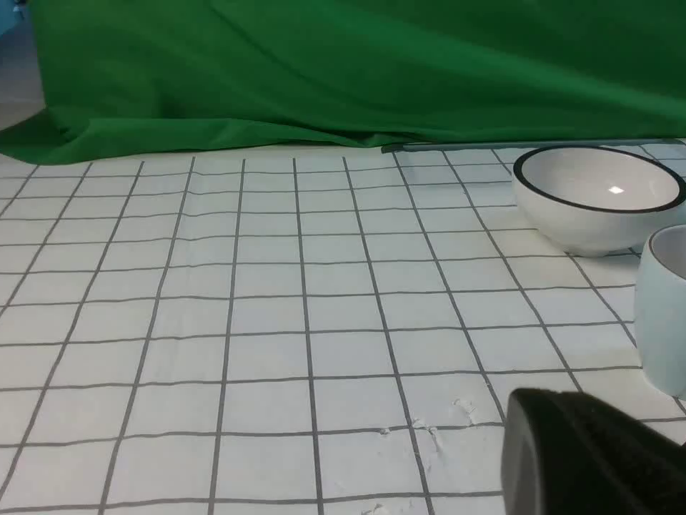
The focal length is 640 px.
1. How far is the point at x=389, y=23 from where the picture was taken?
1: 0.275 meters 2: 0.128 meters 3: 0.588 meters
3
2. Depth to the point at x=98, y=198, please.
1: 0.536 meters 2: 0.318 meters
1
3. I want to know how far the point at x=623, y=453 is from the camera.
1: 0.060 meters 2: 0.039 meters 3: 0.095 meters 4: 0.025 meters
3
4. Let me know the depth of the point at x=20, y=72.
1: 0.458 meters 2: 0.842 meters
2
